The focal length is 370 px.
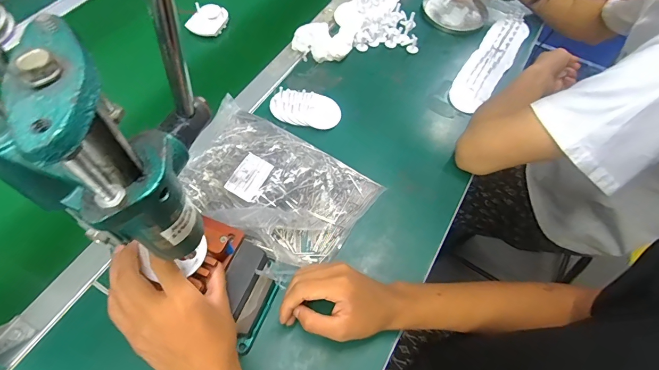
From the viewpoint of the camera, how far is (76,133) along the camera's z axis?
0.143 m

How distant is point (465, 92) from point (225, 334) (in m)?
0.523

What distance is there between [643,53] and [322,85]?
420 millimetres

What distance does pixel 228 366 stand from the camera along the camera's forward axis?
331 mm

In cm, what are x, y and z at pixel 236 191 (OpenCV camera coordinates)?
(-12.1, 0.8, 47.6)

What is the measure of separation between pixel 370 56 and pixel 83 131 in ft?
1.925

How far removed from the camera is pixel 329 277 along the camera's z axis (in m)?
0.375

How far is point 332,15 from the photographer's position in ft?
2.303

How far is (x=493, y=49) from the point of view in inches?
25.81

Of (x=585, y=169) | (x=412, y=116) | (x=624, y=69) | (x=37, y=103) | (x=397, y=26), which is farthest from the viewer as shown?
(x=397, y=26)

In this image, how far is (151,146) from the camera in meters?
0.227

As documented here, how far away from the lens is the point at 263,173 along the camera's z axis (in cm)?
49.1

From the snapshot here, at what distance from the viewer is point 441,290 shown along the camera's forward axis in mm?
430

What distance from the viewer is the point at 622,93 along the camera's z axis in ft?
1.265

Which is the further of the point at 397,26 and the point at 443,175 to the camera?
the point at 397,26

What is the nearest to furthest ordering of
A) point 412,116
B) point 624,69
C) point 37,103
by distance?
point 37,103
point 624,69
point 412,116

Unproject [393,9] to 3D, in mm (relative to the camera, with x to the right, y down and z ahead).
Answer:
(125, -344, 715)

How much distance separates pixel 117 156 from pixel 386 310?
0.306 m

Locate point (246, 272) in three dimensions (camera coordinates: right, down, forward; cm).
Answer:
(-9.5, 10.0, 41.7)

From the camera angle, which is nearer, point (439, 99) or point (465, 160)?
point (465, 160)

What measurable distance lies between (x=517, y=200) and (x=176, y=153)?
0.693 m

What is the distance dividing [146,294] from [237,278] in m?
0.110

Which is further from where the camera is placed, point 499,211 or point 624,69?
point 499,211
